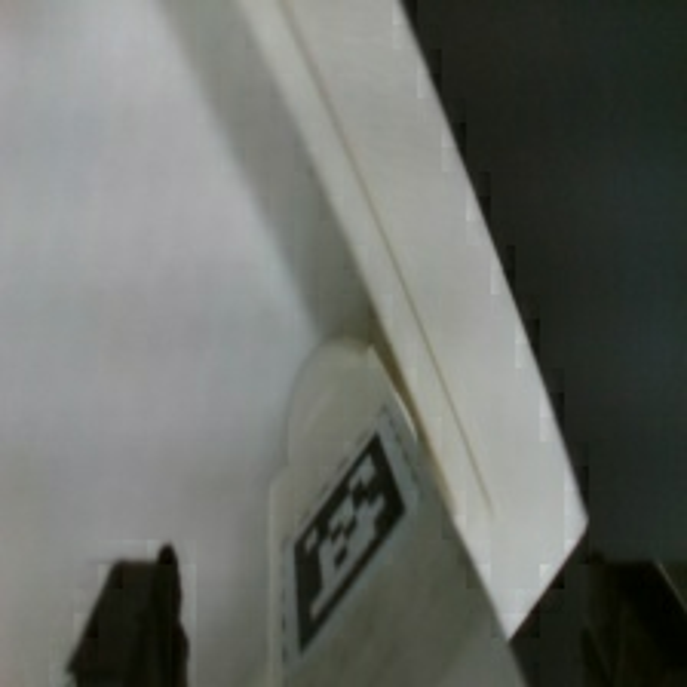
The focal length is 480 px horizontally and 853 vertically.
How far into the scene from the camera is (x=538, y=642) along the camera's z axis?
16.6cm

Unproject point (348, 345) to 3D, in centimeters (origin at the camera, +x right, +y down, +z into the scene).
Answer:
(0.0, 0.1, 14.1)

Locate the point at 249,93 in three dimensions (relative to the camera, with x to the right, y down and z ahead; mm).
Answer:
(-27, -37, 131)

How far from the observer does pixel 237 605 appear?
5.73 inches

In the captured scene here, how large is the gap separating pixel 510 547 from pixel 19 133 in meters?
0.140

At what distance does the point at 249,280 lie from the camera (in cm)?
13.6

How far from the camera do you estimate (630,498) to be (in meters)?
0.165

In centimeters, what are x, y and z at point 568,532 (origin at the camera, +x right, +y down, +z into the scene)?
(5.9, 2.9, 13.0)

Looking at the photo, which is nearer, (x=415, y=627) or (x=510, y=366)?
(x=415, y=627)

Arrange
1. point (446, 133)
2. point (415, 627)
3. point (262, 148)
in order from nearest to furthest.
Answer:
point (415, 627)
point (446, 133)
point (262, 148)

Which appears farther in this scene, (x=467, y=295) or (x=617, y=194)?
(x=617, y=194)

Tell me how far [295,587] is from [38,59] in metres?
0.101

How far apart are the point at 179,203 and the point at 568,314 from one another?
11.9cm

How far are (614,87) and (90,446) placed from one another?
0.164 metres

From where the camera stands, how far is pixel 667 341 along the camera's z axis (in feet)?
0.525

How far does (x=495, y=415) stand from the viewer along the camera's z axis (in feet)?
0.404

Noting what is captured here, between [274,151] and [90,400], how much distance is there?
0.208 feet

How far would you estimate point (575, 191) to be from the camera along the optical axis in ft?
0.490

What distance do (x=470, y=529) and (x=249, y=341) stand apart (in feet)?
0.220

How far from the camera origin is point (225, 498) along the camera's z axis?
14.2 cm

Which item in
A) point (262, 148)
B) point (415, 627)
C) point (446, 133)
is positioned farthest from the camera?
point (262, 148)

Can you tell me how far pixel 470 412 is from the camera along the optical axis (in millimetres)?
122
